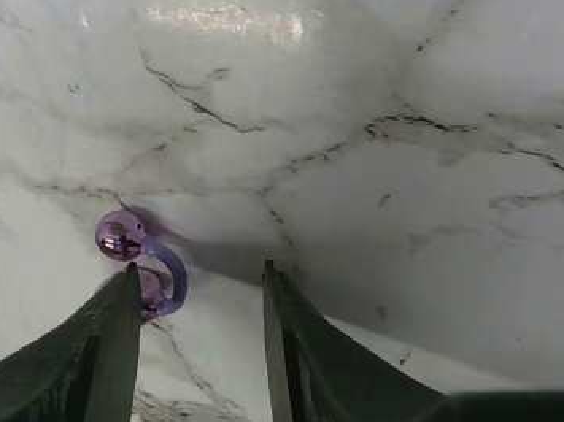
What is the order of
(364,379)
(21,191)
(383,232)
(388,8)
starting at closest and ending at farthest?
1. (364,379)
2. (388,8)
3. (383,232)
4. (21,191)

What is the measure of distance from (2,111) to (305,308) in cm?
9.7

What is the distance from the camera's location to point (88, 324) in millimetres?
105

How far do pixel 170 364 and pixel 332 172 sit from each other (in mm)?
87

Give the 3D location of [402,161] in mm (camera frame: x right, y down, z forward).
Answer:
(23, -10, 124)

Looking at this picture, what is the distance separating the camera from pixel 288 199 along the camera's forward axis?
138mm

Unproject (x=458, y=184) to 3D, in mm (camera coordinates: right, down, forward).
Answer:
(33, -5, 122)

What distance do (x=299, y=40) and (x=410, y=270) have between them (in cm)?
5.4

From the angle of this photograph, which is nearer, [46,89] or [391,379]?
[391,379]

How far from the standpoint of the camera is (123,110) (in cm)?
14.1

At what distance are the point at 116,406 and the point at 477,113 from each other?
85mm

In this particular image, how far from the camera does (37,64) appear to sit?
144 millimetres

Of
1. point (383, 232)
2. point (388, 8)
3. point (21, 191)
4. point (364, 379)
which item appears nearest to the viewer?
point (364, 379)

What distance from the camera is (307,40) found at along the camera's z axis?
11.8cm

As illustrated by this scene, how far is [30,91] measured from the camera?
0.149m

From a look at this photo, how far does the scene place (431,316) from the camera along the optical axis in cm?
14.1

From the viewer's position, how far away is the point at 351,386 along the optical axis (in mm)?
81

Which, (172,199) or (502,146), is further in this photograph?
(172,199)

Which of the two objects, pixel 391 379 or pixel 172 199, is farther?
pixel 172 199

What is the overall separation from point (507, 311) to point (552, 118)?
0.142ft

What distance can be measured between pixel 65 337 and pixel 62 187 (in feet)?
0.238

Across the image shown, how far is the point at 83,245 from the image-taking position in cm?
17.1

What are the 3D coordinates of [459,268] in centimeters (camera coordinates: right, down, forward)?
(3.6, 1.2, 13.2)
